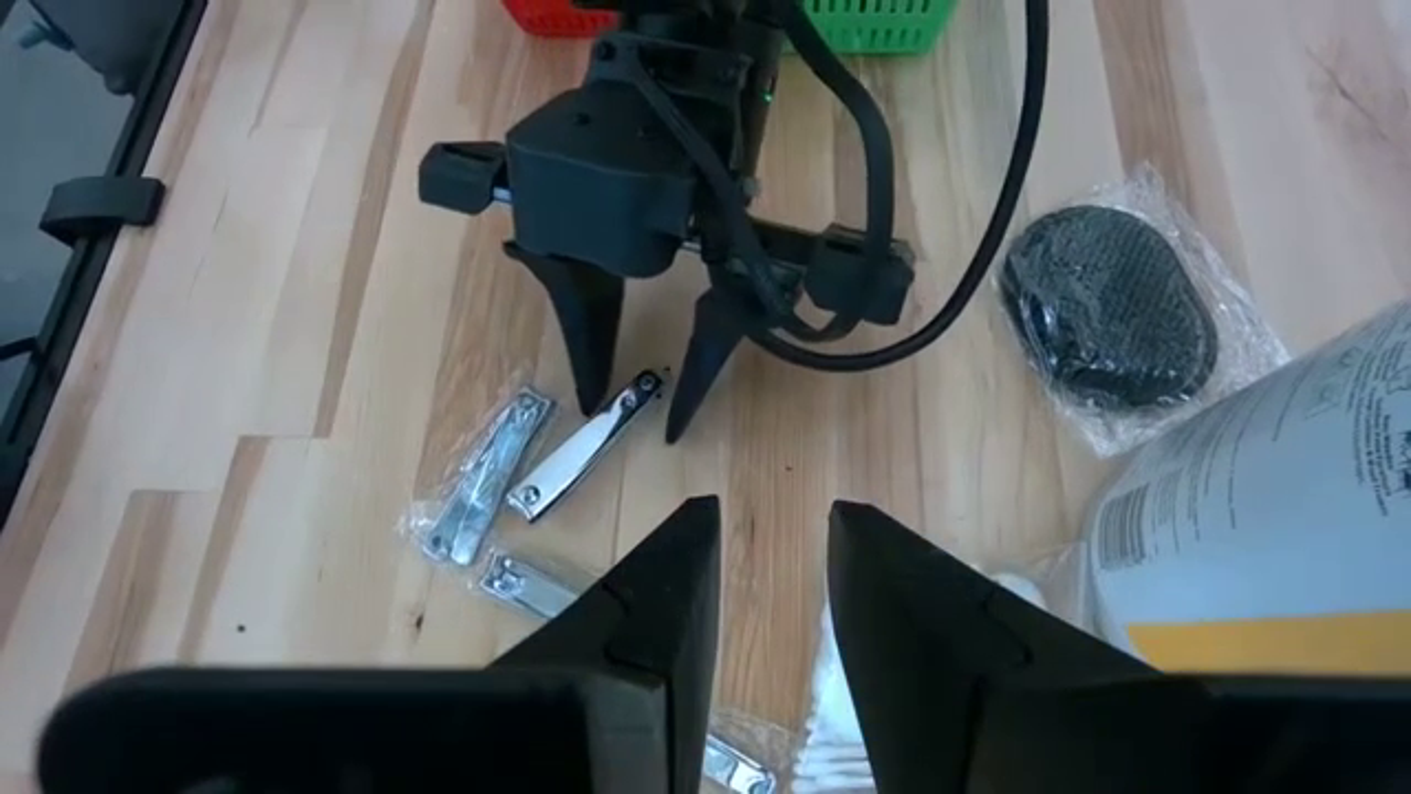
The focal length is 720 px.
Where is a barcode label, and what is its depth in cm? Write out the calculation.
Pixel: (1125, 514)
Edge pixels: (1120, 568), (1124, 494)
Size in the image = sqrt((1124 - 1120)^2 + (568 - 494)^2) = 74 px
Real size: about 2.5 cm
Depth = focal length * real size / size in the image = 720 * 2.5 / 74 = 24.3 cm
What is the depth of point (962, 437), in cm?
29.0
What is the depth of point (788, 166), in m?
0.34
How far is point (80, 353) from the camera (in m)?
0.34
